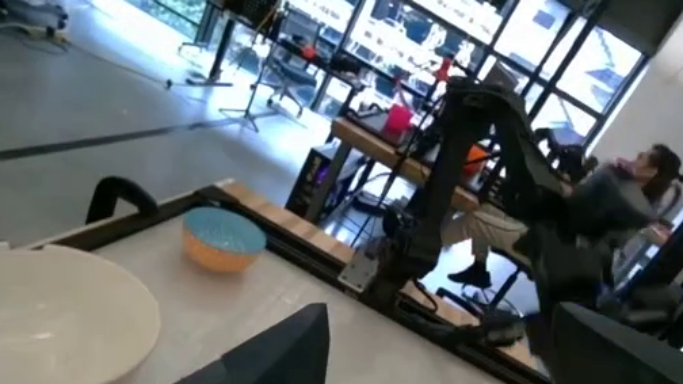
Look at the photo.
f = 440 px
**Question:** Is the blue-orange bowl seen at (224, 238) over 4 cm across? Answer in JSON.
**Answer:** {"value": true}

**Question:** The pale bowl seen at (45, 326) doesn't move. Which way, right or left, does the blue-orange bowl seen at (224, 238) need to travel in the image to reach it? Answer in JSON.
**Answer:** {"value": "left"}

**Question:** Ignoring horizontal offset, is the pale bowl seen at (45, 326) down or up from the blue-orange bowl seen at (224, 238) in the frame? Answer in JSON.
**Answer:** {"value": "down"}

